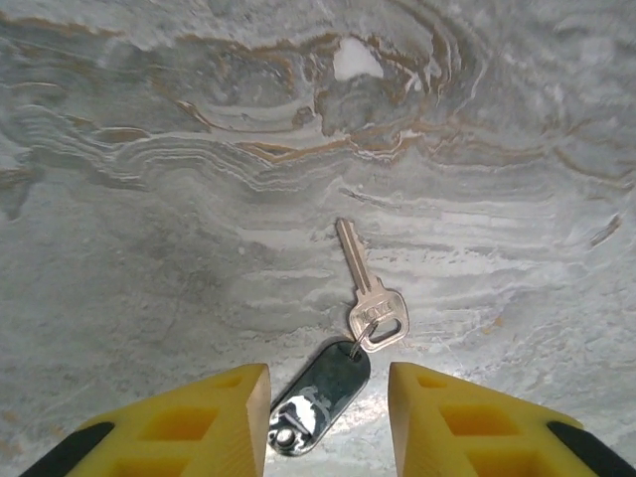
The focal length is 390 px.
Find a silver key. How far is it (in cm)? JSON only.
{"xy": [370, 299], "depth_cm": 15.5}
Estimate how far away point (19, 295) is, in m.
0.123
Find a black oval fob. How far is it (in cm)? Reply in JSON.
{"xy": [320, 398], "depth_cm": 14.6}
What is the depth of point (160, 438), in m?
0.068
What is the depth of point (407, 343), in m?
0.159
